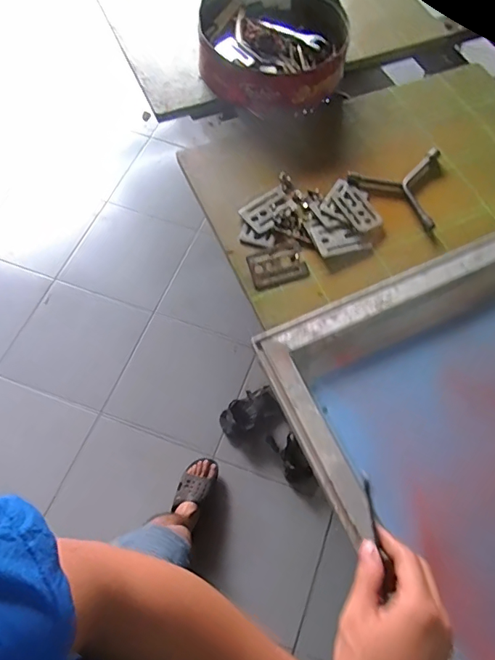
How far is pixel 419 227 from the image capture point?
67.6cm

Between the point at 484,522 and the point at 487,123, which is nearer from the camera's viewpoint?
the point at 484,522

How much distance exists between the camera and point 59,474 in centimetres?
142.1

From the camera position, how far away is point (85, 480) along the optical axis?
4.685 feet

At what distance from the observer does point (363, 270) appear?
0.65 meters

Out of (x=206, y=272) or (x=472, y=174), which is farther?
(x=206, y=272)

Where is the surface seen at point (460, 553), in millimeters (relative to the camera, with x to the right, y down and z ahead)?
(249, 262, 514)

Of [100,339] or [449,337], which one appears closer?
[449,337]

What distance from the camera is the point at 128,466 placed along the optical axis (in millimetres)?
1456

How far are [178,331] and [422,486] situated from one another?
1176 mm

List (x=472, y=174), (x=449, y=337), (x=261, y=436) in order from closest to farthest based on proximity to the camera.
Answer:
(x=449, y=337)
(x=472, y=174)
(x=261, y=436)

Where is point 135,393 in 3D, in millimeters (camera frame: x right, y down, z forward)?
(-387, 220, 1575)

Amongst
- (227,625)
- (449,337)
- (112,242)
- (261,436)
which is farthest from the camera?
(112,242)

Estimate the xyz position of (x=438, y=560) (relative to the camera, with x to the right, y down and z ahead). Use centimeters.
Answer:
(22.0, 26.6, 50.6)

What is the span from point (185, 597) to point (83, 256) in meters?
1.63

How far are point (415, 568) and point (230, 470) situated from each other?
112.6 centimetres

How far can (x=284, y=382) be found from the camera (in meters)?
0.55

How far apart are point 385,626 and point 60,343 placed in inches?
65.26

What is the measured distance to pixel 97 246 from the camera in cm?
178.2

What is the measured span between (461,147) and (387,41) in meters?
0.42

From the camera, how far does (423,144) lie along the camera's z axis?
0.74 m

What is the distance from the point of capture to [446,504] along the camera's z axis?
538 millimetres

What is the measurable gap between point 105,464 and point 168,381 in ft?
1.10
